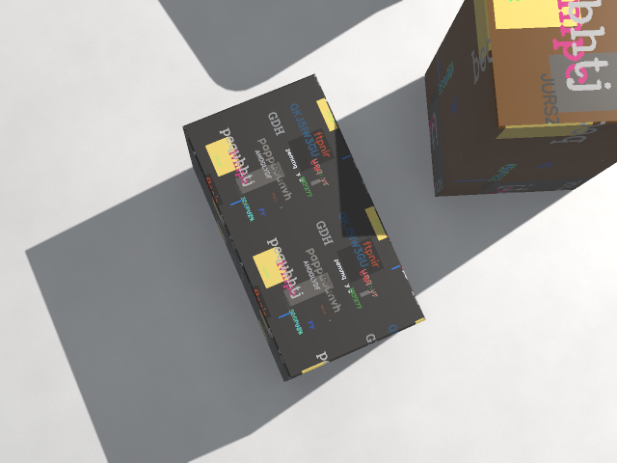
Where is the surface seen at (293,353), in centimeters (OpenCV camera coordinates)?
(-0.6, 5.3, 41.7)

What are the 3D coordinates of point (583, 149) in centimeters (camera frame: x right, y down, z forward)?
(12.3, -3.6, 42.8)

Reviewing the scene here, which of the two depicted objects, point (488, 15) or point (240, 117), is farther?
point (240, 117)

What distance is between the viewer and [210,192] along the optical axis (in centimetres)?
42.8

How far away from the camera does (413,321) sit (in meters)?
0.42

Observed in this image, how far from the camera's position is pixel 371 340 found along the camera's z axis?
0.42 meters

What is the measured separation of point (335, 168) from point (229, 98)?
108mm

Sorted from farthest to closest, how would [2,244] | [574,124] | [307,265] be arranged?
[2,244]
[307,265]
[574,124]

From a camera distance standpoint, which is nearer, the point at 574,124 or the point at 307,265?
the point at 574,124

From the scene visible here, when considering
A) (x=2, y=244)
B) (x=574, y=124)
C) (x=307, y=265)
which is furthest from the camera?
(x=2, y=244)

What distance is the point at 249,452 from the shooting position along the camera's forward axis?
48.5 cm

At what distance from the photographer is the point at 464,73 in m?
0.43

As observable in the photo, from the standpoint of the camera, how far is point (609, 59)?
15.36 inches

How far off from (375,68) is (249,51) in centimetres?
6.9

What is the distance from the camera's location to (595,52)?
0.39 m

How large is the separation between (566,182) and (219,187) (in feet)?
0.61

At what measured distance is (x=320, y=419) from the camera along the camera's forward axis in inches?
19.27

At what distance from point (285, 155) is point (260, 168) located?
0.50 inches

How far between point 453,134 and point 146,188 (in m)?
0.16

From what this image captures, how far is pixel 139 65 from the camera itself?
20.31 inches

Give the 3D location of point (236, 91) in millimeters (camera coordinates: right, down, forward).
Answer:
(-39, -75, 517)

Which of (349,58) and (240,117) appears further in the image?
(349,58)

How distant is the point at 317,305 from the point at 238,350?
0.284ft
